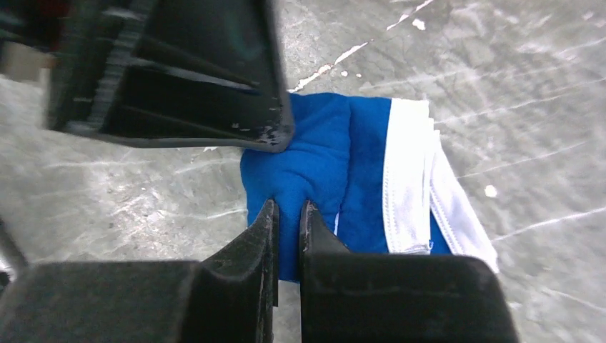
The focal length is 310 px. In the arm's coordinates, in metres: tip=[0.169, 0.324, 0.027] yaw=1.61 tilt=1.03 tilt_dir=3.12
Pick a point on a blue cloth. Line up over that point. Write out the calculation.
Blue cloth: pixel (326, 171)
Where the gripper would land: (294, 210)
Offset right in the picture ≈ 0.014 m
Offset up in the picture ≈ 0.017 m
Picture right, in the arm's axes = (cos(yaw), sin(yaw)) = (cos(1.61), sin(1.61)) = (-0.039, 0.999)
Picture up, in the arm's axes = (-sin(yaw), cos(yaw)) = (-0.999, -0.039)
Move = offset right × picture right + offset up × picture up = 0.014 × (-0.039, 0.999) + 0.017 × (-0.999, -0.039) = (-0.018, 0.013) m
New position = tip + move = (0.169, 0.324) + (-0.018, 0.013) = (0.151, 0.337) m
Length of the move = √((-0.018)² + 0.013²) = 0.022 m
Lined up before moving (within 0.02 m)? 0.022 ≥ 0.02, so no
